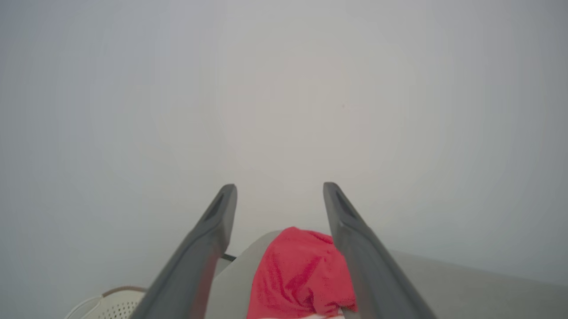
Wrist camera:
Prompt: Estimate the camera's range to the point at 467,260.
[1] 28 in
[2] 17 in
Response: [2] 17 in

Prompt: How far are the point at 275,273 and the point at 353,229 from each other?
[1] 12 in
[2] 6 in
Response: [1] 12 in

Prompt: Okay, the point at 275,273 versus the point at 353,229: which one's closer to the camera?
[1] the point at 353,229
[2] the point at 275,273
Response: [1] the point at 353,229

